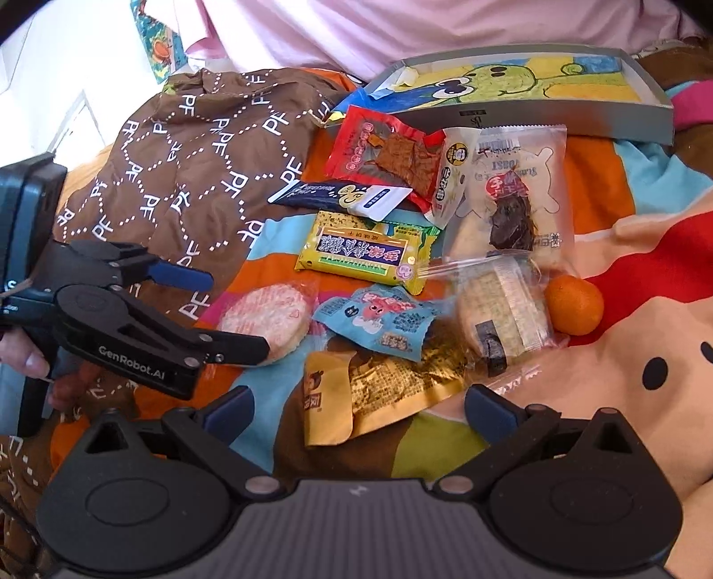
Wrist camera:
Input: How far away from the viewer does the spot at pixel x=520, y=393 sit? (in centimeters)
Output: Roughly 14.0 centimeters
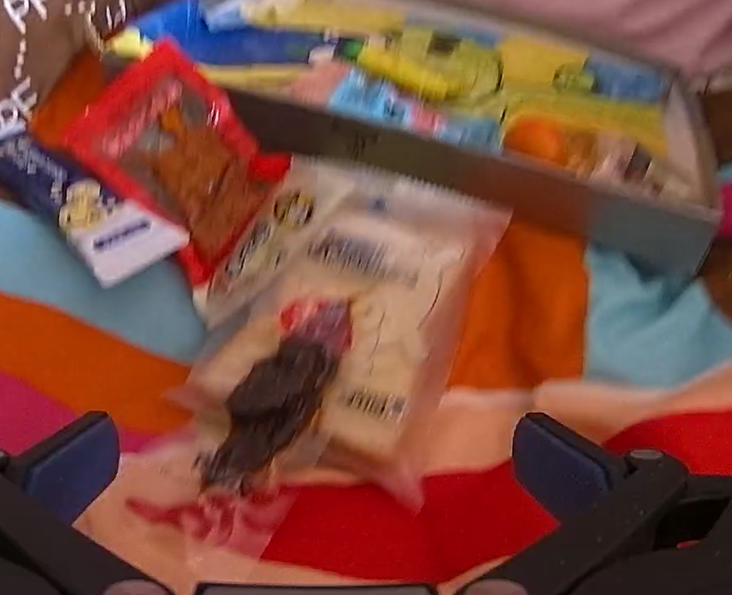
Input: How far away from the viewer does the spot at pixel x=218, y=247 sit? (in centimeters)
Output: Roughly 26.1 centimeters
